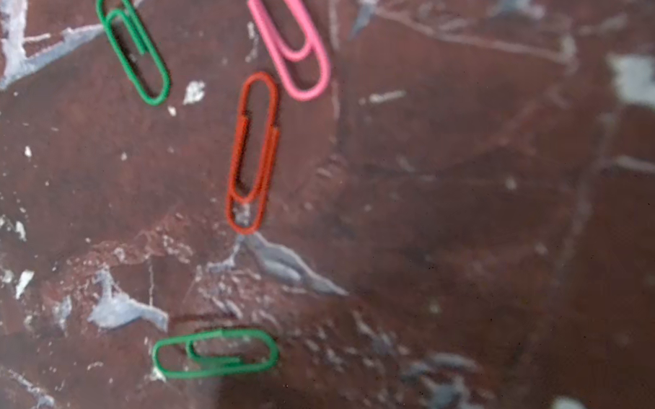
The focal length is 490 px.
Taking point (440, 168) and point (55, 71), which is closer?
point (440, 168)

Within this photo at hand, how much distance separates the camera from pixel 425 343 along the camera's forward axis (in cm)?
8.4

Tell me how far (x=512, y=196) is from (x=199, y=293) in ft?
0.19

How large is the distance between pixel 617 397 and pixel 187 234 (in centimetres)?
6.9

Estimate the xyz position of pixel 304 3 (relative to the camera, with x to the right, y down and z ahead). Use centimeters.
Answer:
(-0.4, -3.1, 8.3)

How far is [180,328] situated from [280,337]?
0.080 feet

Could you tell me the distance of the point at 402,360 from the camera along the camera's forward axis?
8.5cm

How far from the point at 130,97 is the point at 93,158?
1.8 centimetres

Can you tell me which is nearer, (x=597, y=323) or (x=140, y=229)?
(x=597, y=323)

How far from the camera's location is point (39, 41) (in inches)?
4.21

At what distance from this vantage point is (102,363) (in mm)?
113

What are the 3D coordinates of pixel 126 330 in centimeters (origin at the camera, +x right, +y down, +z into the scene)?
(-4.7, 2.8, 10.8)

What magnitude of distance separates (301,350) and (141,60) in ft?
0.21

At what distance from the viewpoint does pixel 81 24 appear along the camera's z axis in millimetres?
101

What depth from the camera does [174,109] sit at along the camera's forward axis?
9.5 centimetres

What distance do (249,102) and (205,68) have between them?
11mm

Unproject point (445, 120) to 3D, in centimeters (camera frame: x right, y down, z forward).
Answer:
(1.6, -1.2, 7.8)

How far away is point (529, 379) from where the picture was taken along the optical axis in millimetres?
79

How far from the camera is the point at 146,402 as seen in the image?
0.356ft

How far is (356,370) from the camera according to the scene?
0.09 meters

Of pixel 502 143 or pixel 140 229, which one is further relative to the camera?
pixel 140 229
